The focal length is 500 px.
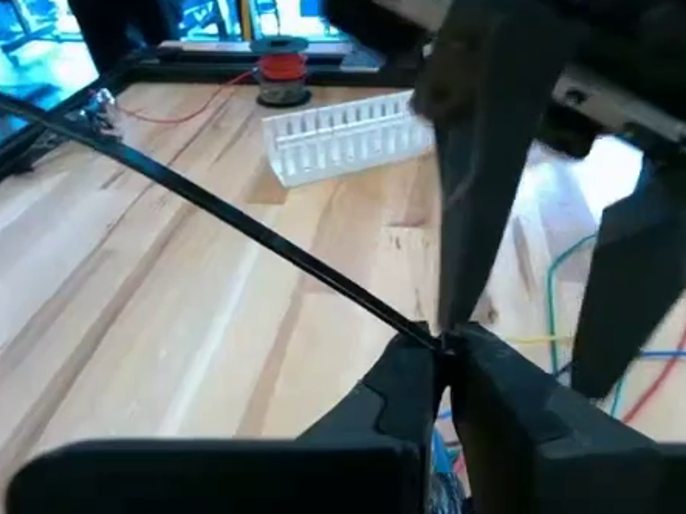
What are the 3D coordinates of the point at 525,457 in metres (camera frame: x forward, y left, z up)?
(0.056, -0.021, -0.024)

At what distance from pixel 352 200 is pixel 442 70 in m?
0.300

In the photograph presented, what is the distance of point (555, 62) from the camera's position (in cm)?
12.0

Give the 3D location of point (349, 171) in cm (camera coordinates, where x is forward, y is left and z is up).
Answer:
(47.5, -0.7, 8.1)

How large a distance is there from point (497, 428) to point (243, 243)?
0.350 meters

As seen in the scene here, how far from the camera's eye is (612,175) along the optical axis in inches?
17.81

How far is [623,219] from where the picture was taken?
0.155 m

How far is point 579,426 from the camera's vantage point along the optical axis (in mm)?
60

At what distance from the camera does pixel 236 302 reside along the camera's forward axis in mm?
350

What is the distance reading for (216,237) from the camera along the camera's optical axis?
40.9 centimetres

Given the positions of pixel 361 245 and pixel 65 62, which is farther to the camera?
pixel 65 62

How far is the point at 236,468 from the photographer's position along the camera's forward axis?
1.40 inches

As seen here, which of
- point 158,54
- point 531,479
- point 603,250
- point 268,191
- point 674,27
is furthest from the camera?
point 158,54

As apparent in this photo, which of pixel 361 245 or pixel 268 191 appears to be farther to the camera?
pixel 268 191

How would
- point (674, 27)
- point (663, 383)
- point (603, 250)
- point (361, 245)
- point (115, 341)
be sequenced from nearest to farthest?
1. point (674, 27)
2. point (603, 250)
3. point (663, 383)
4. point (115, 341)
5. point (361, 245)

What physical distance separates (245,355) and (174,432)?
59mm

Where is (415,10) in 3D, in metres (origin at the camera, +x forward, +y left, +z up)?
(0.147, -0.022, 0.073)

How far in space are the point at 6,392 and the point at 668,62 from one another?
1.166 ft

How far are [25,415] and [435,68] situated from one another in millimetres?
285

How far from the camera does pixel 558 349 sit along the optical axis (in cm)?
29.6

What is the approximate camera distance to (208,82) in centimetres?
67.8

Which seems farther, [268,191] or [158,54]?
[158,54]

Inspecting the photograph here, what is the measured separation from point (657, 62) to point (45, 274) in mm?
400
